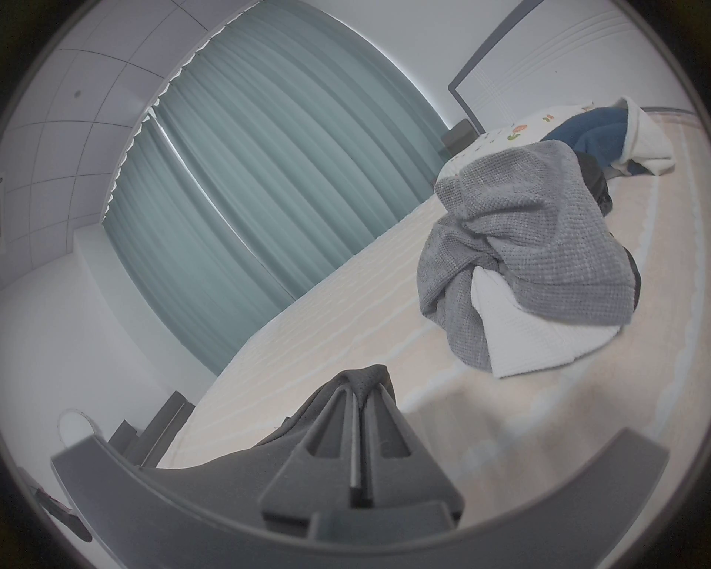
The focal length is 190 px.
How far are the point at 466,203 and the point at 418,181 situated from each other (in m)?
1.283

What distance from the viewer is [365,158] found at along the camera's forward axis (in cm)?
114.2

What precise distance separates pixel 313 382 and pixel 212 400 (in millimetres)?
696

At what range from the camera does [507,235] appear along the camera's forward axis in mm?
119

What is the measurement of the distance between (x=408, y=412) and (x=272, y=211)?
142.7 cm

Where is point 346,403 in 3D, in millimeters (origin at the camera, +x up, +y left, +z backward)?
(-50, 4, -74)

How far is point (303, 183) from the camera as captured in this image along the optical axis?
3.914ft

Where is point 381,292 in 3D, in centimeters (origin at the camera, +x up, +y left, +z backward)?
(-1.7, -5.7, -40.4)

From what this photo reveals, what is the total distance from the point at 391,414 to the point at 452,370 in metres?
0.123

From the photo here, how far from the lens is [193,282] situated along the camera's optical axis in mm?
1454

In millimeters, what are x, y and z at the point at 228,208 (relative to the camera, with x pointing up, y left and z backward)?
(584, 963, -1236)

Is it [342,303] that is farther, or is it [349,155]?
[349,155]

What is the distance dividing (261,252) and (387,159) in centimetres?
112.6

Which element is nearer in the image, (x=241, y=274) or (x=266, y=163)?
(x=266, y=163)

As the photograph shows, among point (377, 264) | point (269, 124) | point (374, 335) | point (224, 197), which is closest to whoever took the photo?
point (374, 335)

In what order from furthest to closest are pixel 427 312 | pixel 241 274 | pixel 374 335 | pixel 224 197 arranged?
pixel 241 274, pixel 224 197, pixel 374 335, pixel 427 312

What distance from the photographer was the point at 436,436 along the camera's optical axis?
4.62 inches

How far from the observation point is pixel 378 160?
1.148 m

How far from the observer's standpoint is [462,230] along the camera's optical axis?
0.185 m

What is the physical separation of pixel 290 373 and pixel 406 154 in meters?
1.411

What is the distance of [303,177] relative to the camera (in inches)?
46.35

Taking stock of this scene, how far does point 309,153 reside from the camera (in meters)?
1.115

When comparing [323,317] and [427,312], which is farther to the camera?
[323,317]
